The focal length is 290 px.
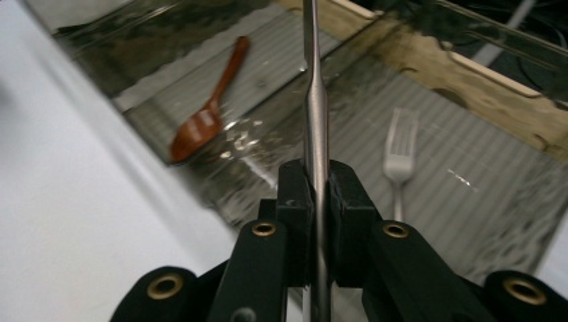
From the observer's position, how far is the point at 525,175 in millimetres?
243

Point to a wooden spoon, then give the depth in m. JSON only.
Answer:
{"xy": [205, 117], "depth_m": 0.267}

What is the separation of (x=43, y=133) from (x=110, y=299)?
19.0 cm

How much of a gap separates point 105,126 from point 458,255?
13.13 inches

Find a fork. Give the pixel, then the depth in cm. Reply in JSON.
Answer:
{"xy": [399, 152], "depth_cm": 25.6}

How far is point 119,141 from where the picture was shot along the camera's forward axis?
0.280m

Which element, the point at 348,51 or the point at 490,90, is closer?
the point at 348,51

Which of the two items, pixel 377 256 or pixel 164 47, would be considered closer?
pixel 377 256

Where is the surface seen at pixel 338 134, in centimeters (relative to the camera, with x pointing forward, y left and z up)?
(27.0, -5.1, 2.5)

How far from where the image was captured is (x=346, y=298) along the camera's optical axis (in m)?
0.194

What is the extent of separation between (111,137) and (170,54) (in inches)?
4.54

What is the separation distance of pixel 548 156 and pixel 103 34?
398mm

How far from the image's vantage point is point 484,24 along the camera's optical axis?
241 millimetres

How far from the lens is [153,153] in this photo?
0.887 feet

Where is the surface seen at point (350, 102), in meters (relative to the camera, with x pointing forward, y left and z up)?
(0.276, -0.064, 0.056)

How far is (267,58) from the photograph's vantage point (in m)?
0.329

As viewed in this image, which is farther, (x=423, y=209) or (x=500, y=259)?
(x=423, y=209)

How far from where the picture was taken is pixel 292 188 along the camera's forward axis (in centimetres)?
8.8

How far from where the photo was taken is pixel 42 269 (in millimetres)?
223
